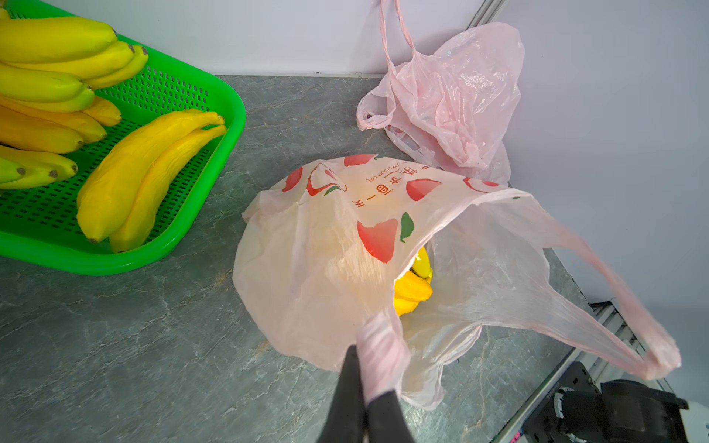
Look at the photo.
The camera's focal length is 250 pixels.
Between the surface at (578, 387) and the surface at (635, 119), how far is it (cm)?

Roughly 50.1 centimeters

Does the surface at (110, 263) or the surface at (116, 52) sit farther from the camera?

The surface at (116, 52)

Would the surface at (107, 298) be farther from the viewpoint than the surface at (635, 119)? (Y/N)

N

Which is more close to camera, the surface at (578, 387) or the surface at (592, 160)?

The surface at (578, 387)

